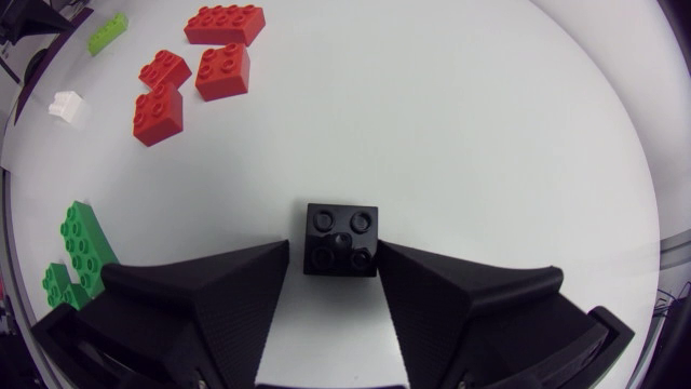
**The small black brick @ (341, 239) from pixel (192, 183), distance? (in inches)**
3.6

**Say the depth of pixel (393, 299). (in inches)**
3.9

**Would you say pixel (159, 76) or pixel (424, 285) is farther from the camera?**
pixel (159, 76)

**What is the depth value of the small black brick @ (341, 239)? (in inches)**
4.0

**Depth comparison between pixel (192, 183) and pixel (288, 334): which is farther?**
pixel (192, 183)

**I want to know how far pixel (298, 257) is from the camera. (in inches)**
4.6

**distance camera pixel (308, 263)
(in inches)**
3.9

